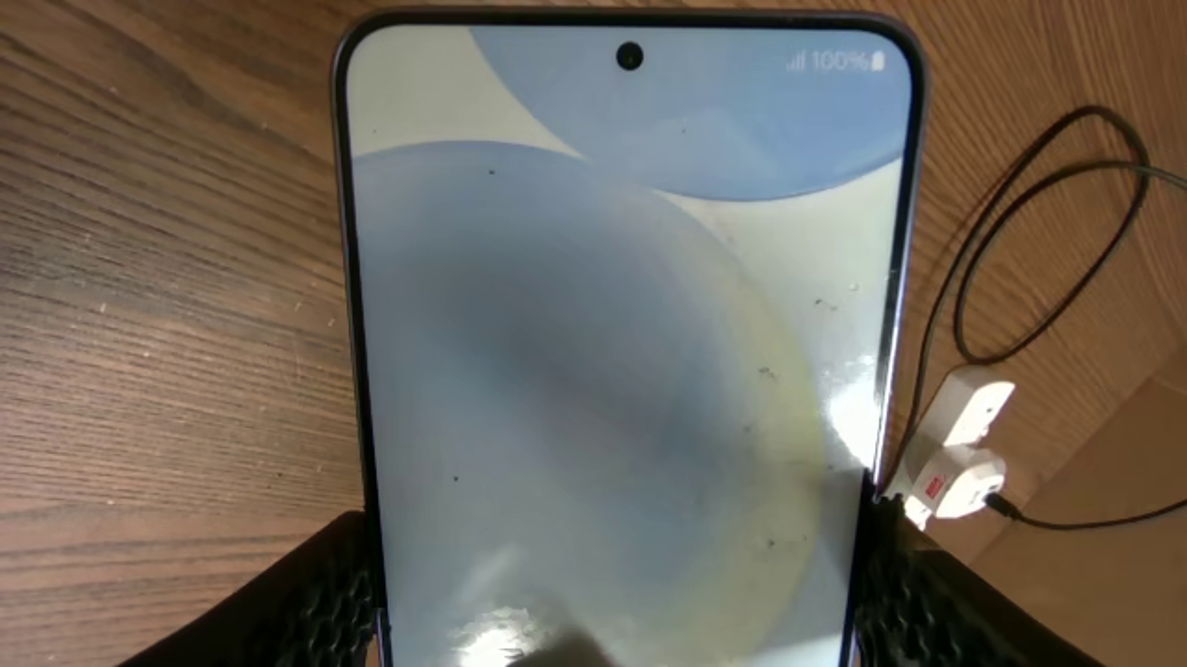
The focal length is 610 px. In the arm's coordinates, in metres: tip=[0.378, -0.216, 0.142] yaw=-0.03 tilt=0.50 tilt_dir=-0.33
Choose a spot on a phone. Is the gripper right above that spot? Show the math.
Phone: pixel (627, 175)
Where the gripper would land: (589, 547)
Offset right in the image ≈ 0.008 m
Offset up in the image ≈ 0.056 m
Image right, in the arm's axes = (cos(yaw), sin(yaw)) = (cos(-0.03), sin(-0.03)) = (1.000, -0.030)
Image up, in the arm's axes = (-sin(yaw), cos(yaw)) = (0.030, 1.000)
Move = offset right × image right + offset up × image up = 0.008 × (1.000, -0.030) + 0.056 × (0.030, 1.000) = (0.010, 0.056) m
New position = tip + move = (0.378, -0.216) + (0.010, 0.056) = (0.388, -0.160) m
Length of the move = √(0.010² + 0.056²) = 0.057 m
Lined up (within 0.02 m)? 0.057 ≥ 0.02, so no
